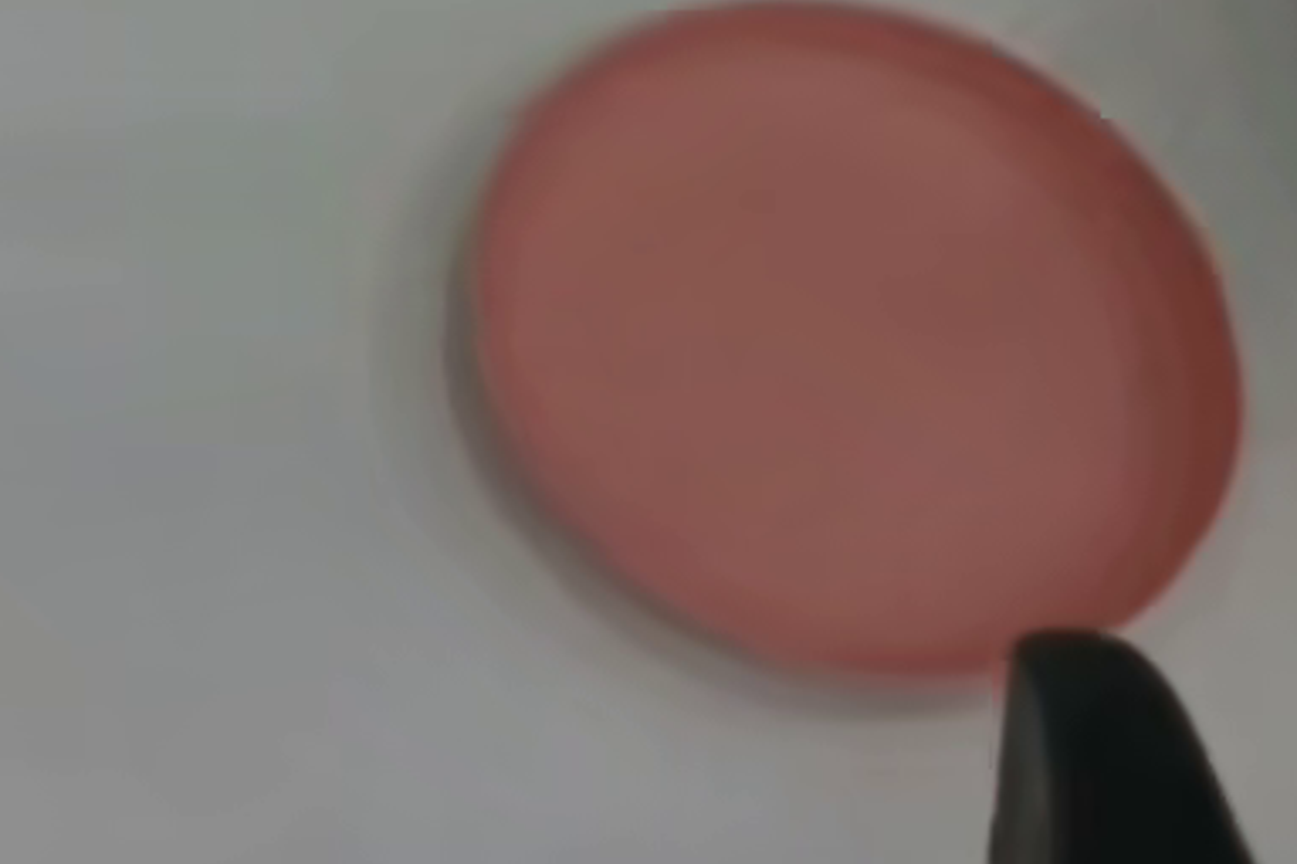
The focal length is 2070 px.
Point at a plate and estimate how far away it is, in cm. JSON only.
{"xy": [855, 350], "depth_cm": 46.7}
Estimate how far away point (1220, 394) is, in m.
0.487
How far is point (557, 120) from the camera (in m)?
0.490
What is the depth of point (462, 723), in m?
0.404
